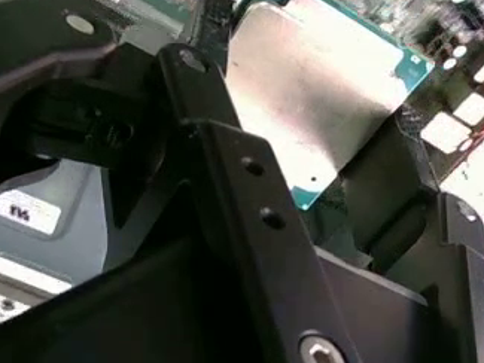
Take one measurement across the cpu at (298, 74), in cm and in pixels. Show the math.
True span ≈ 4.4 cm
Edge pixels: (238, 20), (368, 137)
Apparent span = √((368 - 238)² + (137 - 20)²) = 175 px
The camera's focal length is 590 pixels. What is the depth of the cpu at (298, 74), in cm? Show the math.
Depth = focal length × true span / apparent span = 590 × 4.4 / 175 = 14.8 cm
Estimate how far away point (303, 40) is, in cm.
13.9
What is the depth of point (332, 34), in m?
0.14
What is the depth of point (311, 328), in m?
0.07
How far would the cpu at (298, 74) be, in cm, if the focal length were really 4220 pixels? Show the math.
Depth = focal length × true span / apparent span = 4220 × 4.4 / 175 = 106.1 cm
